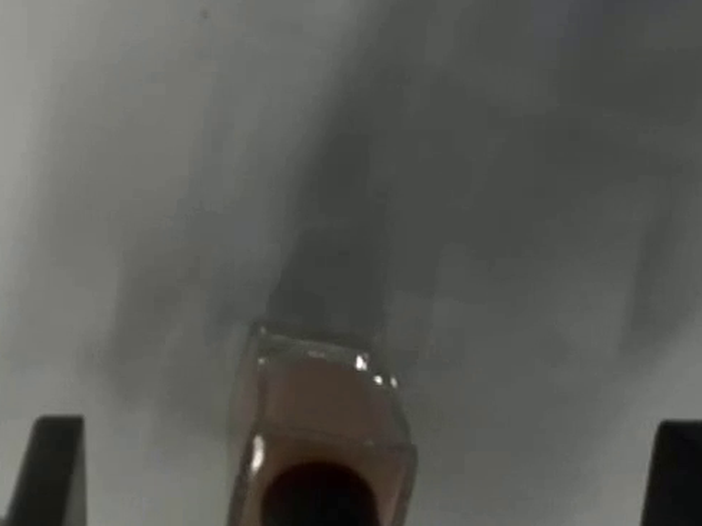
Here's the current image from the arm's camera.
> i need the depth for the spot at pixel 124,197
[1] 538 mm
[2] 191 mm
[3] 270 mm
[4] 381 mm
2
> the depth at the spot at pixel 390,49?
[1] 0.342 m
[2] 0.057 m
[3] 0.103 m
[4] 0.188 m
4
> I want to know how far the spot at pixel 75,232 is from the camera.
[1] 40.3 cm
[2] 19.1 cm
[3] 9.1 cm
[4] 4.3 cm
2
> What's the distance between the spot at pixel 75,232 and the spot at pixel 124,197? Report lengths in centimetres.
1.1 cm.
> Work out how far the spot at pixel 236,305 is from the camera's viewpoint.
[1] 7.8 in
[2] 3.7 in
1
